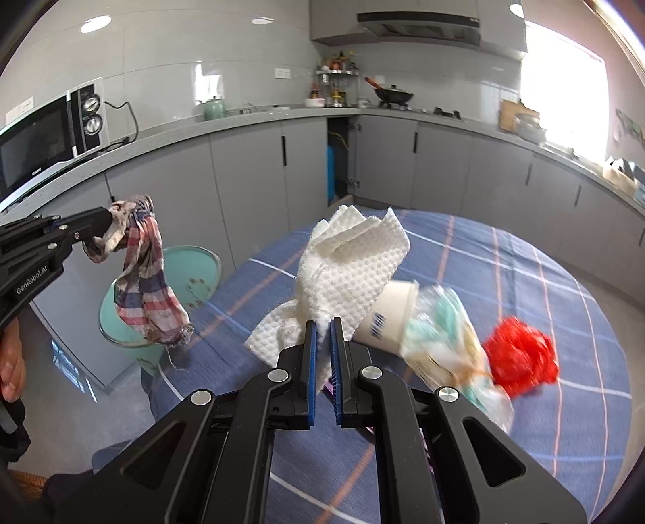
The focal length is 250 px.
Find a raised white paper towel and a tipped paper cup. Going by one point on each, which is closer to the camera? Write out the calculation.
Raised white paper towel: at (347, 273), depth ~ 13.1 cm
Tipped paper cup: at (389, 319), depth ~ 18.2 cm
Depths: 13.1 < 18.2
Answer: raised white paper towel
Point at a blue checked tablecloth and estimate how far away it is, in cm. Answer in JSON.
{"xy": [484, 257], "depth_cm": 32.8}
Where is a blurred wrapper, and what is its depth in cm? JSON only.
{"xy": [452, 347], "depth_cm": 16.7}
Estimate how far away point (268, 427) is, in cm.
5.6
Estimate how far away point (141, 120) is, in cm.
87.3
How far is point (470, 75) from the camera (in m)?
1.297
